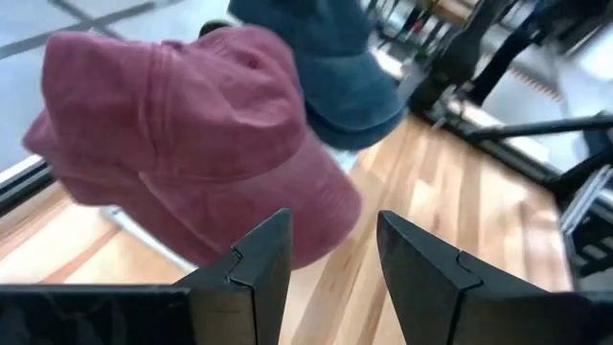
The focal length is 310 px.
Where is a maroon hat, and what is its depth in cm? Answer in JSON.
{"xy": [170, 135], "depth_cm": 19.3}
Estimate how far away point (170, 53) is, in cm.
18.2
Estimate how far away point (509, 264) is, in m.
0.544
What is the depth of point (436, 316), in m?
0.067
